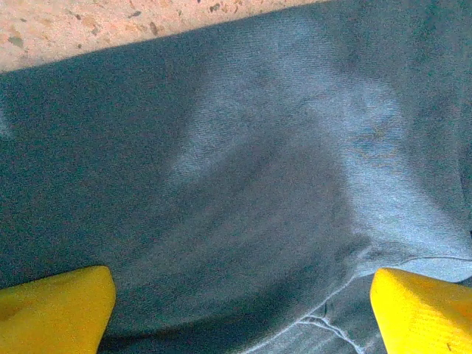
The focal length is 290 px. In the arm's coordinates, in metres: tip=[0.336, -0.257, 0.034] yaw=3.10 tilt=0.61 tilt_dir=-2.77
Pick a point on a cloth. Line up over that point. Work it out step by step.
Cloth: pixel (245, 165)
Where the gripper would land: (214, 258)
Offset right in the image ≈ 0.014 m
Offset up in the image ≈ 0.034 m
Image right, in the arm's axes = (cos(yaw), sin(yaw)) = (cos(3.10), sin(3.10)) = (-0.999, 0.042)
Image up, in the arm's axes = (-sin(yaw), cos(yaw)) = (-0.042, -0.999)
Move = offset right · image right + offset up · image up = 0.014 · (-0.999, 0.042) + 0.034 · (-0.042, -0.999) = (-0.015, -0.033) m
Goal = tip + move = (0.336, -0.257) + (-0.015, -0.033) = (0.321, -0.290) m
Length of the move = √((-0.015)² + (-0.033)²) = 0.036 m
Lined up already (within 0.02 m)? 0.036 ≥ 0.02, so no
